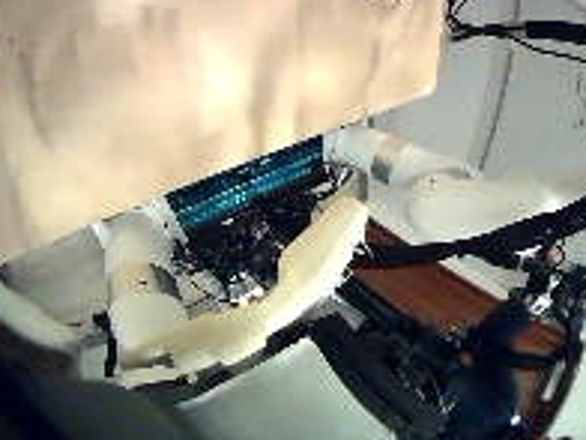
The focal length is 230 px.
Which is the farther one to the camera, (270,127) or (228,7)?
(270,127)

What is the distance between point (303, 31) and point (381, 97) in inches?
10.14

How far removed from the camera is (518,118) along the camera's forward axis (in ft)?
1.959

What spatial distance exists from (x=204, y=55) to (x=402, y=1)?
42.3cm

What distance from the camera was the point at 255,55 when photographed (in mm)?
250

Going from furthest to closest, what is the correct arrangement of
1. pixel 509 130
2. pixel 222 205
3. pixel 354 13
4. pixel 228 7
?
1. pixel 509 130
2. pixel 222 205
3. pixel 354 13
4. pixel 228 7

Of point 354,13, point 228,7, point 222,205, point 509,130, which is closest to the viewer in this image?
point 228,7

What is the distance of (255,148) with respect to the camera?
34.8 cm

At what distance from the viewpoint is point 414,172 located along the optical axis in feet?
1.128

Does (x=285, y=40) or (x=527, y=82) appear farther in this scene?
(x=527, y=82)

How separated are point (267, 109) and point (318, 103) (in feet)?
0.325

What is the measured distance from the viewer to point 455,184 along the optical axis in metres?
0.281

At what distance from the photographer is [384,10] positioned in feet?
0.921

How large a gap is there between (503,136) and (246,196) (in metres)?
1.104

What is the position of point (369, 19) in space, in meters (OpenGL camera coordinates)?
(0.127, 0.354, -0.282)

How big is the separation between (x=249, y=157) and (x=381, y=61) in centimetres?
33.2

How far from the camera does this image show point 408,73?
1.401ft

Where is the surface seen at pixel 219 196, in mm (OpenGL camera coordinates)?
(-136, 38, -426)

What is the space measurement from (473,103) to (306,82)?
3.192 feet

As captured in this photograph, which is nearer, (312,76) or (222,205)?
(312,76)

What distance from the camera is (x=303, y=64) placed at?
0.291 metres

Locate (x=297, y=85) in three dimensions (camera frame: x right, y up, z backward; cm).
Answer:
(0.0, 20.4, -31.1)

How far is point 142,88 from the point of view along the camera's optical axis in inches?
8.42
